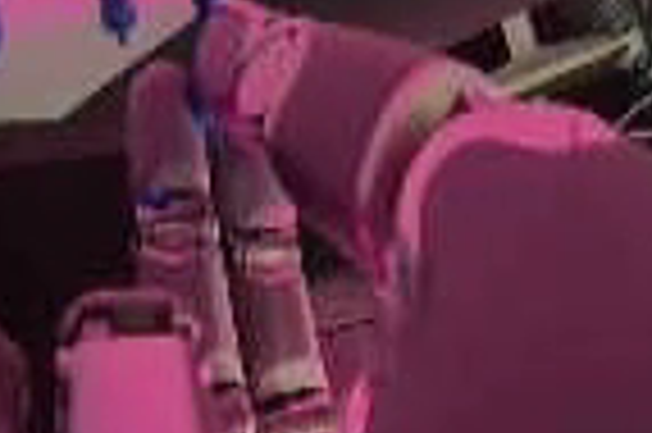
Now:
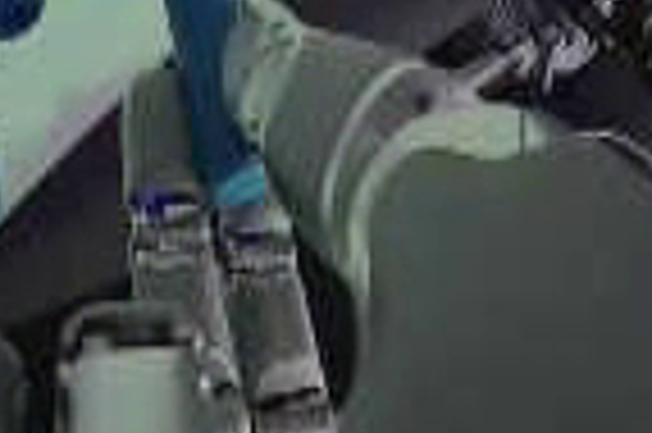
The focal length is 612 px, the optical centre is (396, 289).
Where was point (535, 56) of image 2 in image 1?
[642, 47]
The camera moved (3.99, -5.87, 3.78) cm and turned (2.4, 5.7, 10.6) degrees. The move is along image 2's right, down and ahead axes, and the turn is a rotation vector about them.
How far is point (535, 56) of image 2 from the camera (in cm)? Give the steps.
In image 1: (642, 47)
Lens distortion: too large to triangulate
Depth ≈ 154.4 cm
